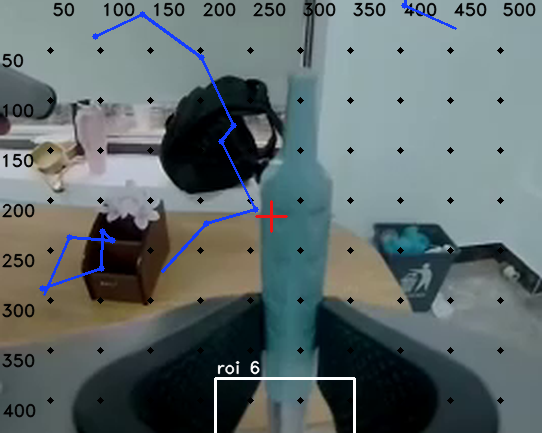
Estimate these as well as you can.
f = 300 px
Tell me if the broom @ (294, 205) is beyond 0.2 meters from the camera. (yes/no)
no
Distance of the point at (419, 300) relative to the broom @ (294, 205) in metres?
1.073 meters
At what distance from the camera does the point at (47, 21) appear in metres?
0.866 meters
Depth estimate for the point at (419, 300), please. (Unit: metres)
0.999 meters
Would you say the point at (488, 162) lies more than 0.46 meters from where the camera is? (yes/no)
yes
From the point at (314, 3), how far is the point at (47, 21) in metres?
1.024 meters
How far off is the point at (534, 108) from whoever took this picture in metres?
0.913 meters
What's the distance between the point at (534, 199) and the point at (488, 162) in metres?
0.318 meters
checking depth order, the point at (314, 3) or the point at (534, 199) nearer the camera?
the point at (314, 3)
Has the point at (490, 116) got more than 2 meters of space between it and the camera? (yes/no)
no
